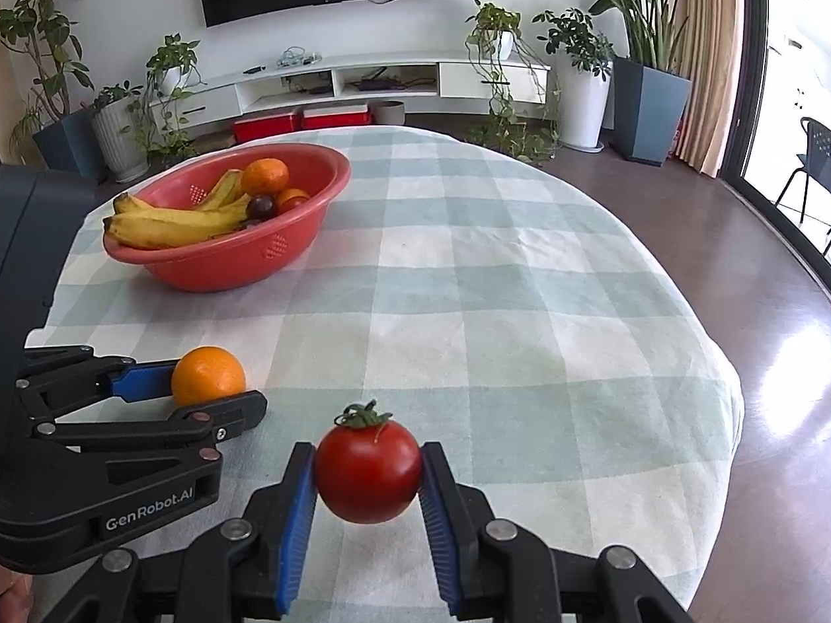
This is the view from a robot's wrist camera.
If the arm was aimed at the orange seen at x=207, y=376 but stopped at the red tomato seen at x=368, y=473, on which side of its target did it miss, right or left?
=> Right.
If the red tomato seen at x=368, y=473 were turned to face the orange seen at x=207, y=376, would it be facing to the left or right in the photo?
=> Left.
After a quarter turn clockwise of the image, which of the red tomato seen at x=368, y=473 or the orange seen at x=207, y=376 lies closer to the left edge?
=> The red tomato.
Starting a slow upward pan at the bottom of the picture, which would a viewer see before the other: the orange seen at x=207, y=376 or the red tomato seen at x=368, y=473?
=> The red tomato.
